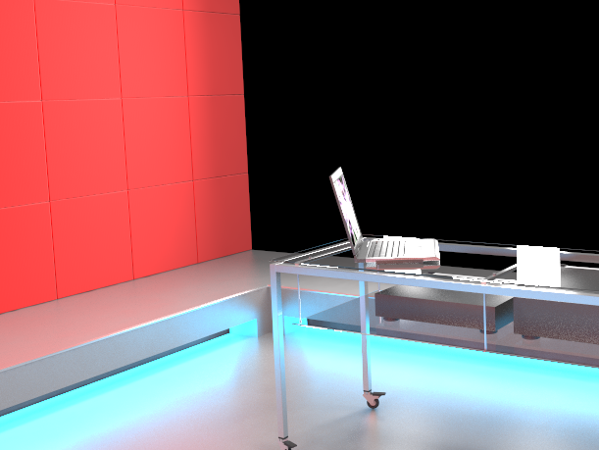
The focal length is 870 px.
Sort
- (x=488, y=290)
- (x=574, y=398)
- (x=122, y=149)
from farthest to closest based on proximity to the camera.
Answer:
(x=122, y=149) → (x=574, y=398) → (x=488, y=290)

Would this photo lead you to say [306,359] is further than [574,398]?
Yes

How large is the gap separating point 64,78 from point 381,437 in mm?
2503

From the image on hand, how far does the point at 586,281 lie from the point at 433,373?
155 cm

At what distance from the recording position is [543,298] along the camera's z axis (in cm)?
234

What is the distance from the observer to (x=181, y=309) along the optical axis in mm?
4183

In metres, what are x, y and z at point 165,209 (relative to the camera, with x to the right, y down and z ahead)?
(-0.77, -0.09, 5.08)

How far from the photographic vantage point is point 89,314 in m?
4.19

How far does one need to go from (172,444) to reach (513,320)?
1.32 meters

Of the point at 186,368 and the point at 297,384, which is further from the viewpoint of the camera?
the point at 186,368

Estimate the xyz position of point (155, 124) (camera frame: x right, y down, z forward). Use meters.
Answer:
(-0.81, -0.57, 4.98)

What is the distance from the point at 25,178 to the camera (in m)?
4.35

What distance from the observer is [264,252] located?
558 cm

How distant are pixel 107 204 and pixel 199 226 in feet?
2.33

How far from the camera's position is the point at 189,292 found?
453 cm

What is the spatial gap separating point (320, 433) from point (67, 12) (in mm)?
2552

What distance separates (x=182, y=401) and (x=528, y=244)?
1.98m

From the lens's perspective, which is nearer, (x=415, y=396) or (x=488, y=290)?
(x=488, y=290)

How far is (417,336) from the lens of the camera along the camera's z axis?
2671mm

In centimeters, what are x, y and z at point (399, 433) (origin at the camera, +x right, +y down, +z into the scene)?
(36, 76, 316)

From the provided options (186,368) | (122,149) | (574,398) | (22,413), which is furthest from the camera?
(122,149)

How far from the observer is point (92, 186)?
467 cm

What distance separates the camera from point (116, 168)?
4782 mm
